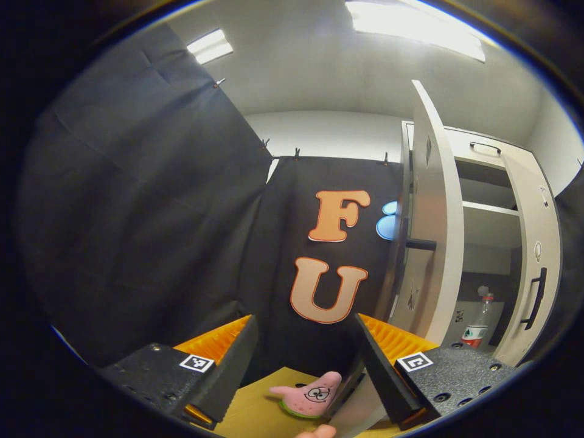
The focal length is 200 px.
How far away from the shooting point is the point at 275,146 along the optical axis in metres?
1.52

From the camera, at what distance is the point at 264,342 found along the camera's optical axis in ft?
2.43

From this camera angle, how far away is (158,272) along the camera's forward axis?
0.48m

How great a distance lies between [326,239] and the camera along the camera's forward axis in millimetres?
901

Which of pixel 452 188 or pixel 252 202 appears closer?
pixel 452 188

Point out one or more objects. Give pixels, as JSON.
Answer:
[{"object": "clear plastic bottle", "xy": [476, 322]}]

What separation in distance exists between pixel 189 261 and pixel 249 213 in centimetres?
45.7

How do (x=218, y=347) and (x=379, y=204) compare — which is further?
(x=379, y=204)

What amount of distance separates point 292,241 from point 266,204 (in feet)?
0.96

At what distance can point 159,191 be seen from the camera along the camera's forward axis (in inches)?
20.18

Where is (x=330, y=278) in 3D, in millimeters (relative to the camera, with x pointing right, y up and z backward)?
(164, -299, -805)

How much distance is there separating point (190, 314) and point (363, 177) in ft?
3.67

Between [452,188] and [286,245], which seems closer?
[452,188]

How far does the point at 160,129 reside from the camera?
488mm

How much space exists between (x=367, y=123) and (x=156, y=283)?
1883mm

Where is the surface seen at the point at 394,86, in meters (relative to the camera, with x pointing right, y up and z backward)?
(0.917, 1.419, -1.212)

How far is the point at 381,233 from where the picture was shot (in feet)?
2.75

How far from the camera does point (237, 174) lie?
923 millimetres
